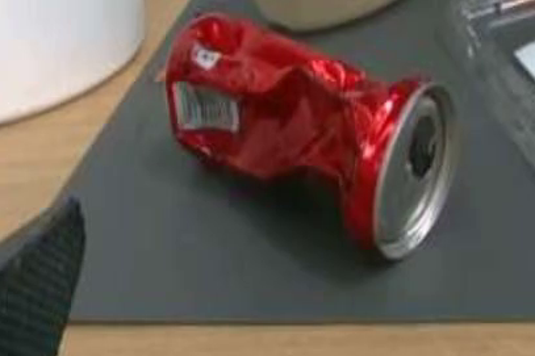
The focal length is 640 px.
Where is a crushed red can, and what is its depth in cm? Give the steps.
Location: (263, 105)
Edges: (175, 42), (448, 190)
Size in the image = √((448 - 175)² + (190 - 42)²) = 311 px
Real size ≈ 13.2 cm
Distance from the camera = focal length · real size / size in the image = 640 · 13.2 / 311 = 27.2 cm
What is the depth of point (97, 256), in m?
0.266
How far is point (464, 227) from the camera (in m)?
0.251
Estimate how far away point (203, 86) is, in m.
0.283
